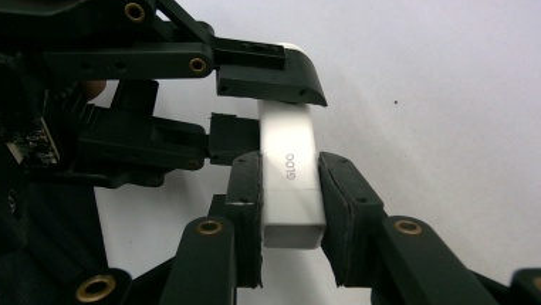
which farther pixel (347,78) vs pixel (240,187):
pixel (347,78)
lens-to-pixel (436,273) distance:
5.3 centimeters
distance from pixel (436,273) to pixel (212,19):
24.8 centimeters
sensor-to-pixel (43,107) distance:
10.2 centimeters
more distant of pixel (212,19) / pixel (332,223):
pixel (212,19)
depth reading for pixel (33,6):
8.3 centimeters
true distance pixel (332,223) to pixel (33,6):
9.9 centimeters
